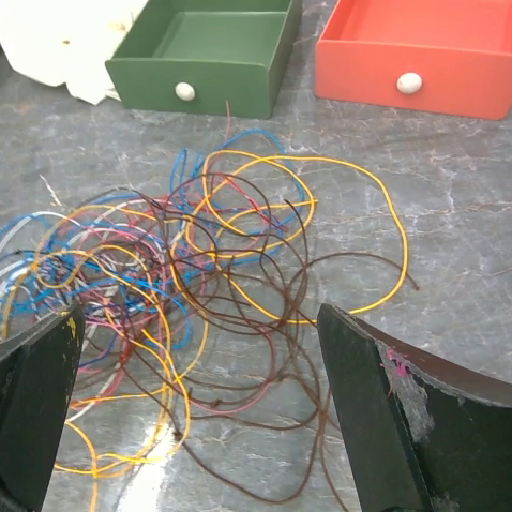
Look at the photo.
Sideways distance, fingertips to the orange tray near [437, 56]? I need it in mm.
right: 210 mm
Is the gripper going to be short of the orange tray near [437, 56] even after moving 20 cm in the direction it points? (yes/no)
yes
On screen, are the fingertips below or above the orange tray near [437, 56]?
below
